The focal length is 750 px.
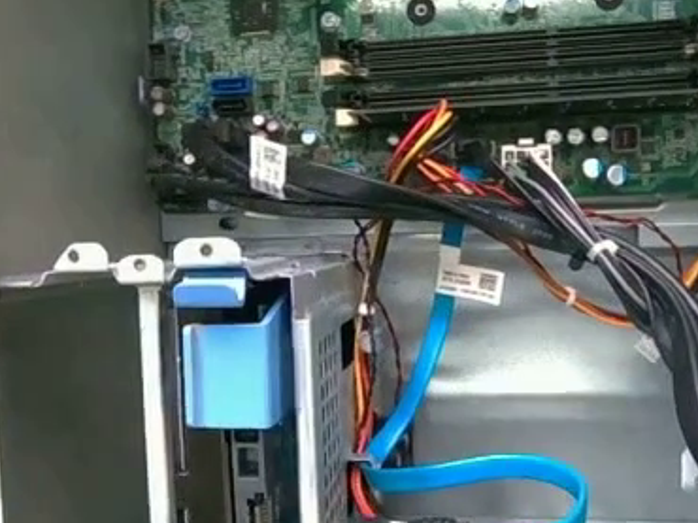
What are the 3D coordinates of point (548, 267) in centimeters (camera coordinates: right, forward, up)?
(8.3, 31.3, -0.2)

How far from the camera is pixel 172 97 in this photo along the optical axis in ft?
1.08

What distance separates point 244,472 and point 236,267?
0.05 metres

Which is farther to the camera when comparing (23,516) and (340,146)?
(340,146)

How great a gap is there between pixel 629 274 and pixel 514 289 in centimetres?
8.9

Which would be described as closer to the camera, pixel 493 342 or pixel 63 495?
pixel 63 495

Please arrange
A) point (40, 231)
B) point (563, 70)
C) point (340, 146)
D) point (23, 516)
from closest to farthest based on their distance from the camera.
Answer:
point (23, 516), point (40, 231), point (563, 70), point (340, 146)

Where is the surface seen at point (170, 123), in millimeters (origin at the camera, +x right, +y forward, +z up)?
(-79, 332, 61)

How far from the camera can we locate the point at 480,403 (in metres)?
0.33

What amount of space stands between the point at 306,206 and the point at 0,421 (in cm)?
11.6

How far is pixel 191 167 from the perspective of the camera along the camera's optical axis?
0.32 m

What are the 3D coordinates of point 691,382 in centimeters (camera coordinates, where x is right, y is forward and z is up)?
(9.6, 20.9, -3.4)

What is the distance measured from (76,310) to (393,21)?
0.565ft

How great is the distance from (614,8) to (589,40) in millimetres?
17

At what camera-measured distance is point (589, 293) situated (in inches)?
12.37

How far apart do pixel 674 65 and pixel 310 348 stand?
194 mm

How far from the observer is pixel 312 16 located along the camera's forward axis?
32.0cm

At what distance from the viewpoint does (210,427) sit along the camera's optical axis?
19.2 cm

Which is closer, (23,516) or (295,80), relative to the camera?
(23,516)

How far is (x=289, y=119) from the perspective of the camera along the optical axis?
32.4cm

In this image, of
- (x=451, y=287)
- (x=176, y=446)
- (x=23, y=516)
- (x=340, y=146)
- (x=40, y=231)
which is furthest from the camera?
(x=340, y=146)

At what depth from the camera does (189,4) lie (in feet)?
1.08

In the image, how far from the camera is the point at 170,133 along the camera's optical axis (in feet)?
1.09
